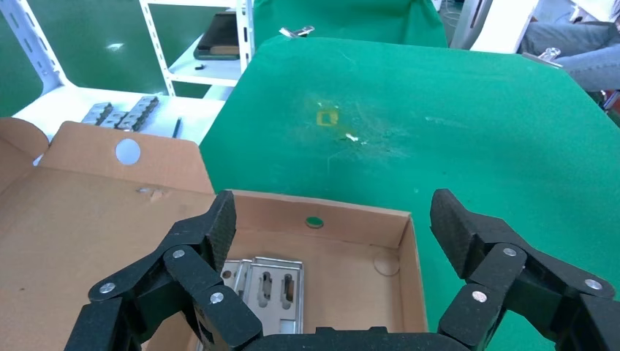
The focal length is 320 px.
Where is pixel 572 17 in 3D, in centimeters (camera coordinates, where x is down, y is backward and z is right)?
(-126.8, -246.5, 204.0)

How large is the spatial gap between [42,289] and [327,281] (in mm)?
219

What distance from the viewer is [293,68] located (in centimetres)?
57.6

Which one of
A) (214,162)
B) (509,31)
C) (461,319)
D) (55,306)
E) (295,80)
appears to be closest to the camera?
(461,319)

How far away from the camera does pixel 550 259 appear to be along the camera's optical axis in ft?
0.336

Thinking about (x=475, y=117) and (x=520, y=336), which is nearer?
(x=520, y=336)

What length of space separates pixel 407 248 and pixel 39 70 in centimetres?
85.0

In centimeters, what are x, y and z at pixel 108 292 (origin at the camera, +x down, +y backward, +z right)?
(3.2, -9.0, -5.8)

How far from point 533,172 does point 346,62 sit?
35.9 centimetres

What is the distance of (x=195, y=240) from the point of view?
114mm

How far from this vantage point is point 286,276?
277mm

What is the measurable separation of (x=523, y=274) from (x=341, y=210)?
19.4 cm

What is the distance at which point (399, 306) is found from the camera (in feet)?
0.891

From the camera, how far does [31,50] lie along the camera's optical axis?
26.55 inches

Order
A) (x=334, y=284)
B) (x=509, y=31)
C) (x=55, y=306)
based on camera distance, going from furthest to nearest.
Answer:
(x=509, y=31)
(x=334, y=284)
(x=55, y=306)

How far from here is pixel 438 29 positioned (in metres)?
1.054

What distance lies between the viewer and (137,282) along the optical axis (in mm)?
95

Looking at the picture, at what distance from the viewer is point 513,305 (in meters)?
0.104

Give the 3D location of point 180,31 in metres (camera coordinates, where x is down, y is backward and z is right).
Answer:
(-1.021, -2.172, -0.893)

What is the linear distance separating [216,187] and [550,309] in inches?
13.03

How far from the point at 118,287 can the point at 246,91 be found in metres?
0.465

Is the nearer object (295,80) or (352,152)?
(352,152)

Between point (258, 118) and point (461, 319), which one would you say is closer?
point (461, 319)
